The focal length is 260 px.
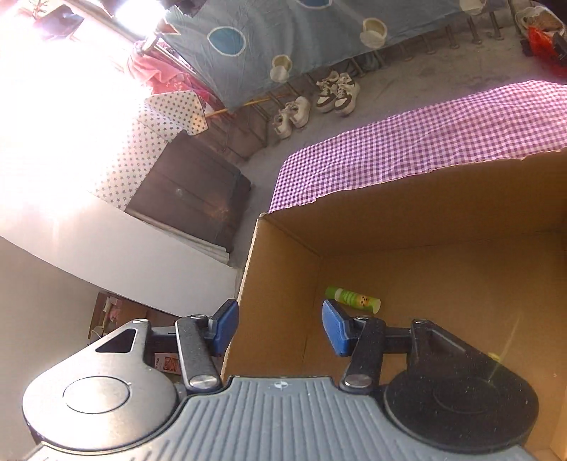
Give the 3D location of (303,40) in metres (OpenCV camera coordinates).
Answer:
(0.105, -0.988, 1.017)

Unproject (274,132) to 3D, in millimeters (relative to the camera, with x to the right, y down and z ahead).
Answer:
(-43, -659, 1498)

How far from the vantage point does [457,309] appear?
0.190 meters

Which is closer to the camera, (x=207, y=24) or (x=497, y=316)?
(x=497, y=316)

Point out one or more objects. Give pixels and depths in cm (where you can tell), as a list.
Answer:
- dark cabinet (191,192): 113.6 cm
- green tube (353,300): 26.3 cm
- open cardboard box (425,213): 19.2 cm
- purple gingham cloth (425,135)

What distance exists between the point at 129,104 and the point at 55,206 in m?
0.566

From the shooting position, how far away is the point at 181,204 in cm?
110.5

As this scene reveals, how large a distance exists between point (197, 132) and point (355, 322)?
1267mm

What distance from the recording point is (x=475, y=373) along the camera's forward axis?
0.162ft

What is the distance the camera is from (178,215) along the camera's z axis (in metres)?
1.098

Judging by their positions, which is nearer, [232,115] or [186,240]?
[186,240]

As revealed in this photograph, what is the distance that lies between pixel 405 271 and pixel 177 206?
3.420 feet

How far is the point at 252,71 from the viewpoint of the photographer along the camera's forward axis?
1251 millimetres

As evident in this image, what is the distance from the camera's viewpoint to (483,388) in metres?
0.043

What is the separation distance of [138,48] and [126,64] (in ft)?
0.517

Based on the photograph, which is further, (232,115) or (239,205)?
(232,115)

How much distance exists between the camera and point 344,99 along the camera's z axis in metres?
1.090

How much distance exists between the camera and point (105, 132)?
0.848m
